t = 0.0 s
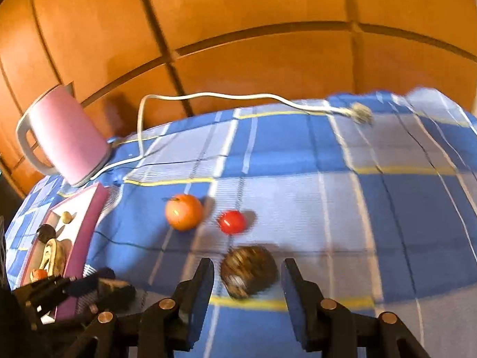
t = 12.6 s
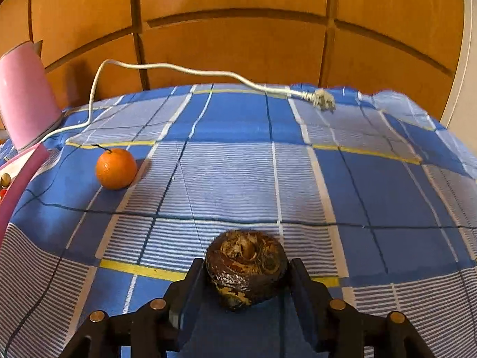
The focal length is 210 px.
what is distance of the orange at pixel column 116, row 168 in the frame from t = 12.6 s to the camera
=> 15.8 centimeters
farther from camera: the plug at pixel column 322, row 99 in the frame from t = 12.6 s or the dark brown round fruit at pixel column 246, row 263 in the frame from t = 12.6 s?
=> the plug
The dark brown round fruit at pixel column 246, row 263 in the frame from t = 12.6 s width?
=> 4.2 centimeters
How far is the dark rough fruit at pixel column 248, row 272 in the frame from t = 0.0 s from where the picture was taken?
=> 15.7 centimeters
